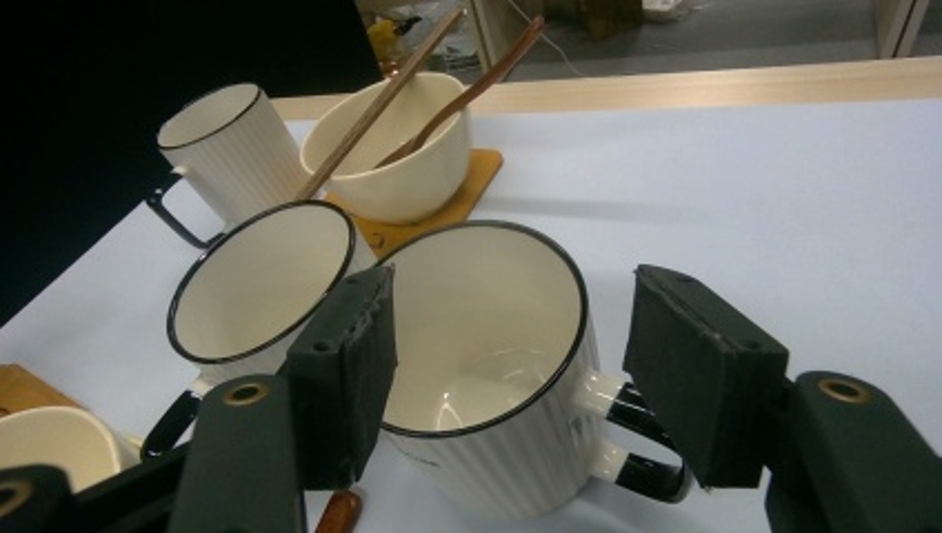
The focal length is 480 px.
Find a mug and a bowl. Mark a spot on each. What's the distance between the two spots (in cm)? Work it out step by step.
Mug: at (469, 287), depth ≈ 21.1 cm
Bowl: at (394, 194), depth ≈ 30.0 cm
Gap in the image plane ≈ 7.2 cm
Depth gap = 30.0 - 21.1 = 8.9 cm
Straight-line distance = sqrt(gap in the image plane^2 + depth gap^2) = sqrt(7.2^2 + 8.9^2) = 11.4 cm
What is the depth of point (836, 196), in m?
0.263
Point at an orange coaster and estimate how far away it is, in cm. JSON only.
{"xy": [383, 236], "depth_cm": 34.7}
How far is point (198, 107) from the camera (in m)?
0.379
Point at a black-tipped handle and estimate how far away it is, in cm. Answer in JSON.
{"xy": [174, 423], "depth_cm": 18.1}
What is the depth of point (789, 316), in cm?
22.6
